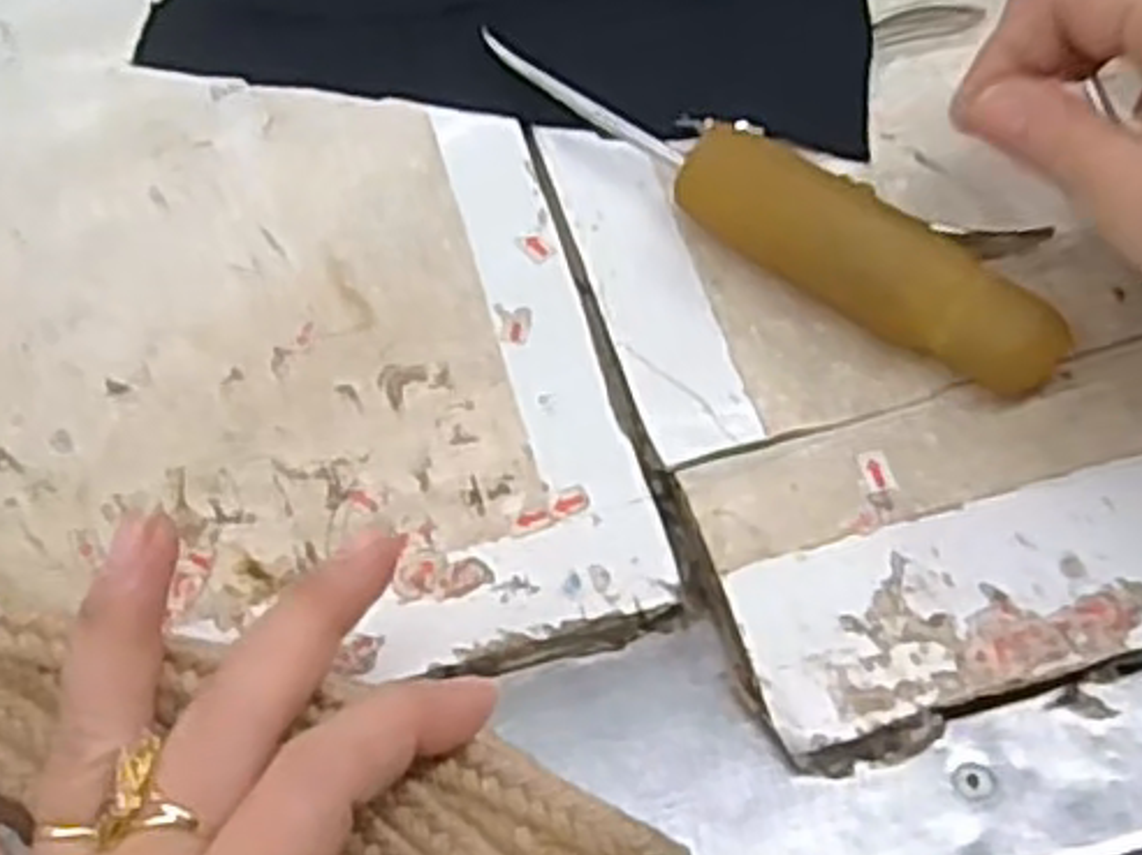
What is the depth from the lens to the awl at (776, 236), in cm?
35.0
